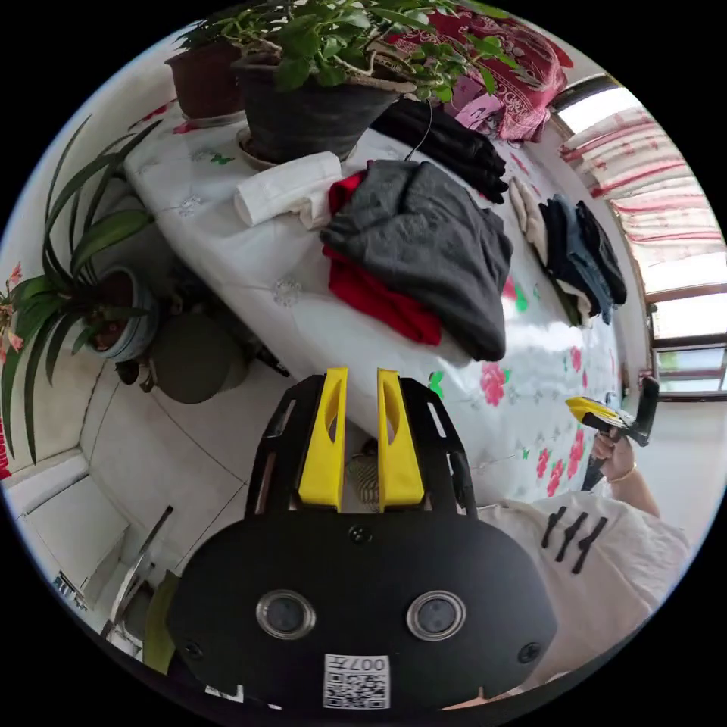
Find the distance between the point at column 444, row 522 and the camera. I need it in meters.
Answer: 0.048 m
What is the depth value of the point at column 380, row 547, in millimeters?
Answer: 43 mm
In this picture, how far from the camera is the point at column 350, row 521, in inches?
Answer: 1.9 in
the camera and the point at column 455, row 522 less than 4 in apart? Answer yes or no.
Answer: yes
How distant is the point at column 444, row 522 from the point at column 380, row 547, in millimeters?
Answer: 19 mm
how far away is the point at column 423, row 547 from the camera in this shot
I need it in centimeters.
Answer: 4.3 cm
